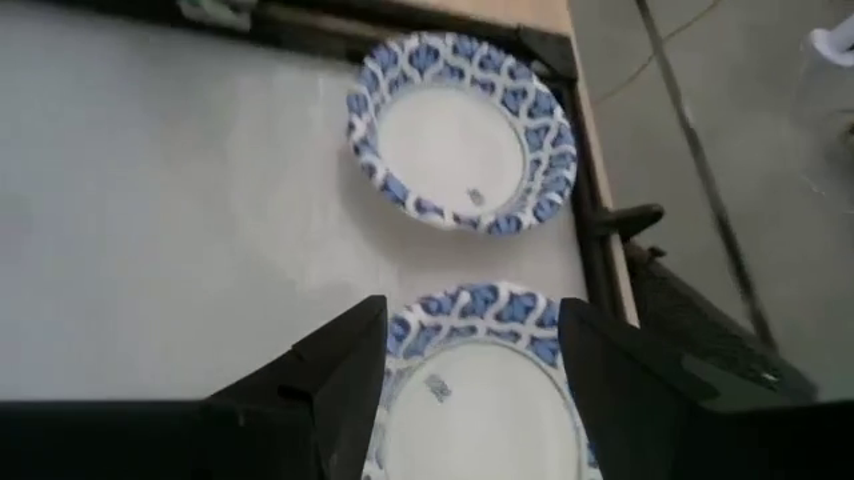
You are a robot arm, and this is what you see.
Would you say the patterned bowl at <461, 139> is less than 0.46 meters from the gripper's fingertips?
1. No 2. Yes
2
